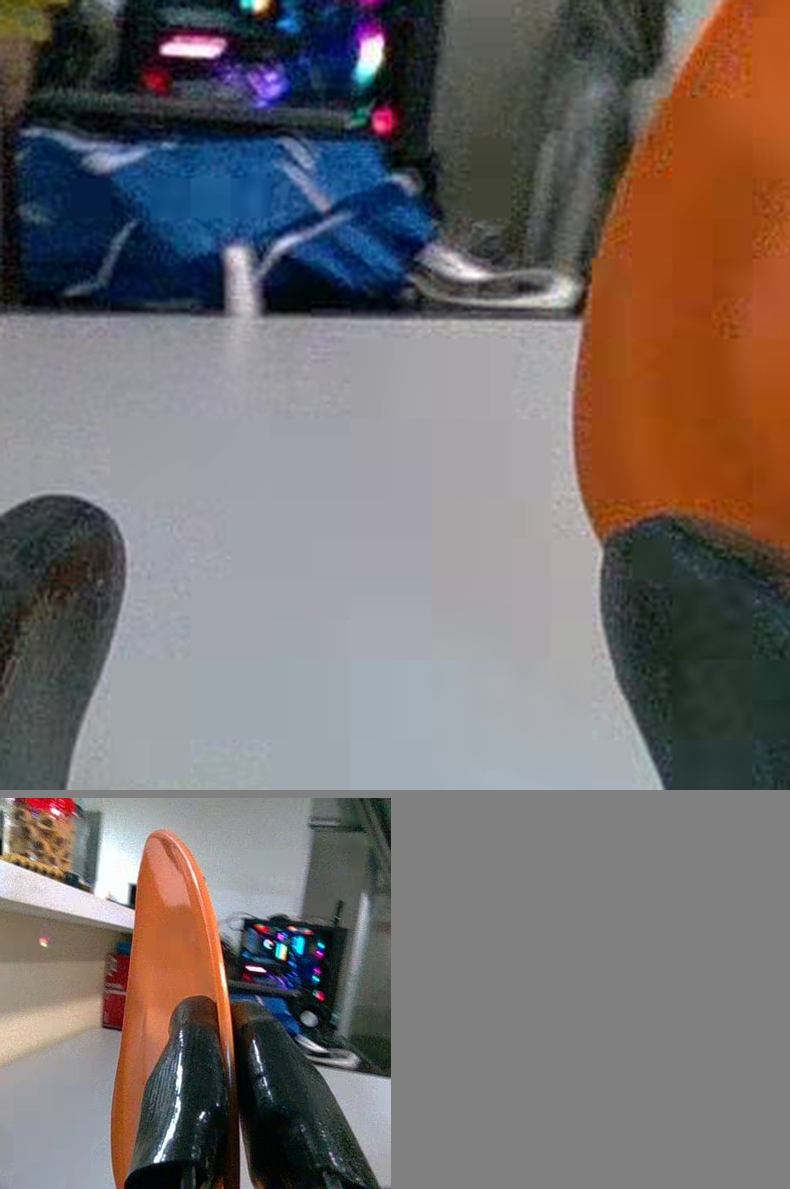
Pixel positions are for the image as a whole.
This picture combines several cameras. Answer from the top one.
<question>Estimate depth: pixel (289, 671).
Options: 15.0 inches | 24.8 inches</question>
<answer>15.0 inches</answer>
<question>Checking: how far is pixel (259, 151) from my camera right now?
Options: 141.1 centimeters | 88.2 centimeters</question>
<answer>88.2 centimeters</answer>
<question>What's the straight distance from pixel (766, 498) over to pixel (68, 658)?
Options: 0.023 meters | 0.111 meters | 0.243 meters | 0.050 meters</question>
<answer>0.243 meters</answer>
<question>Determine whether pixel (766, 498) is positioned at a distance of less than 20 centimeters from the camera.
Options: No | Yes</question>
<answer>No</answer>
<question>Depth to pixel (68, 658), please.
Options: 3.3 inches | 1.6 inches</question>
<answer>3.3 inches</answer>
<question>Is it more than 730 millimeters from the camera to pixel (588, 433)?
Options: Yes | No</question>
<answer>No</answer>
